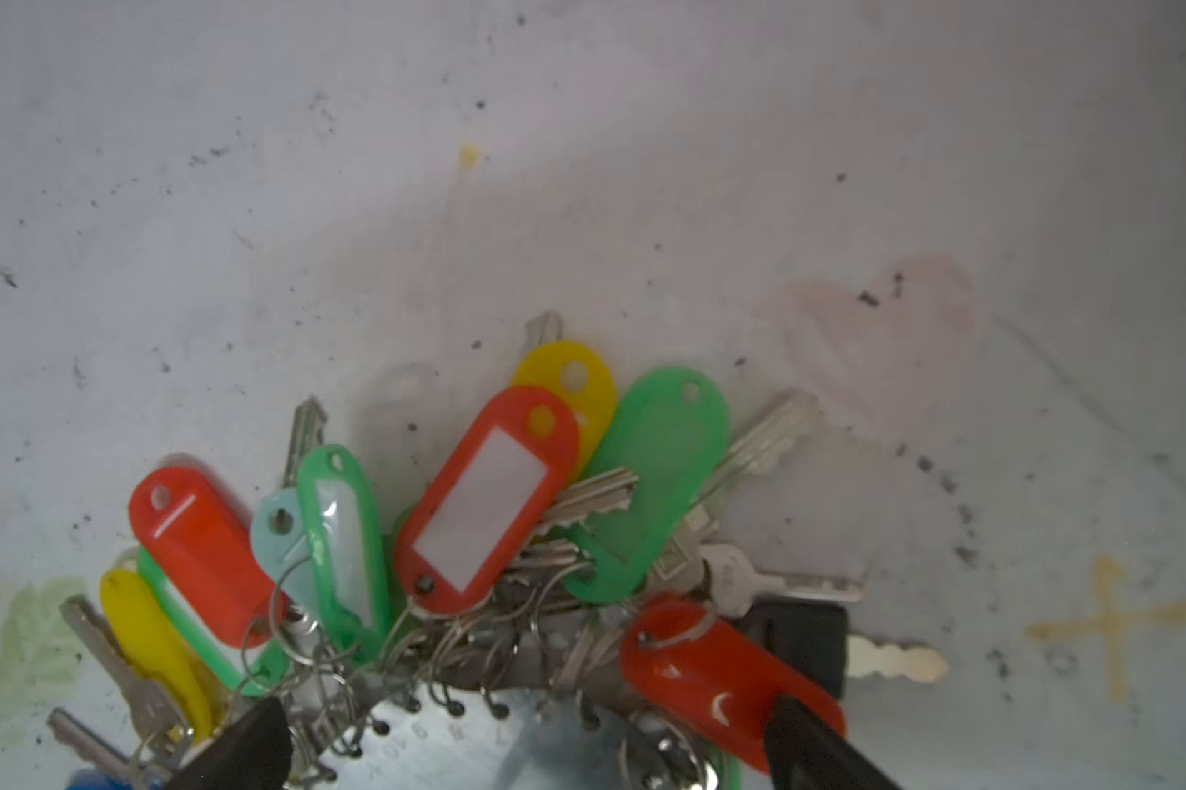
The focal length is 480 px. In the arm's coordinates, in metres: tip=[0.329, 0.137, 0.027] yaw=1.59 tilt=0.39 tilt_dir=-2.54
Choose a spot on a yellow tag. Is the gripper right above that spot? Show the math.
Yellow tag: pixel (564, 368)
Spot straight below the gripper: (535, 672)
Gap right in the image ≈ 0.005 m
Gap up in the image ≈ 0.064 m
Image right, in the arm's axes = (cos(yaw), sin(yaw)) = (cos(1.59), sin(1.59)) = (-0.019, 1.000)
Image up, in the arm's axes = (-sin(yaw), cos(yaw)) = (-1.000, -0.019)
Move = gap right × image right + gap up × image up = 0.005 × (-0.019, 1.000) + 0.064 × (-1.000, -0.019) = (-0.064, 0.004) m
Goal = tip + move = (0.329, 0.137) + (-0.064, 0.004) = (0.265, 0.141) m
Distance to move = √((-0.064)² + 0.004²) = 0.064 m
Lined up (within 0.02 m)? 0.064 ≥ 0.02, so no
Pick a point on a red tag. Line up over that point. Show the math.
Red tag: pixel (507, 470)
Spot straight below the gripper: (535, 672)
Gap right in the image ≈ -0.004 m
Gap up in the image ≈ 0.045 m
Image right, in the arm's axes = (cos(yaw), sin(yaw)) = (cos(1.59), sin(1.59)) = (-0.019, 1.000)
Image up, in the arm's axes = (-sin(yaw), cos(yaw)) = (-1.000, -0.019)
Move = gap right × image right + gap up × image up = -0.004 × (-0.019, 1.000) + 0.045 × (-1.000, -0.019) = (-0.045, -0.005) m
Goal = tip + move = (0.329, 0.137) + (-0.045, -0.005) = (0.284, 0.132) m
Distance to move = √((-0.045)² + (-0.005)²) = 0.045 m
Lined up before moving (within 0.02 m)? 0.045 ≥ 0.02, so no
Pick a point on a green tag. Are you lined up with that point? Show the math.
Green tag: pixel (336, 500)
Spot straight below the gripper: (535, 672)
Gap right in the image ≈ -0.039 m
Gap up in the image ≈ 0.040 m
Image right, in the arm's axes = (cos(yaw), sin(yaw)) = (cos(1.59), sin(1.59)) = (-0.019, 1.000)
Image up, in the arm's axes = (-sin(yaw), cos(yaw)) = (-1.000, -0.019)
Move = gap right × image right + gap up × image up = -0.039 × (-0.019, 1.000) + 0.040 × (-1.000, -0.019) = (-0.039, -0.040) m
Goal = tip + move = (0.329, 0.137) + (-0.039, -0.040) = (0.290, 0.097) m
Distance to move = √((-0.039)² + (-0.040)²) = 0.056 m
Lined up (within 0.02 m)? 0.056 ≥ 0.02, so no
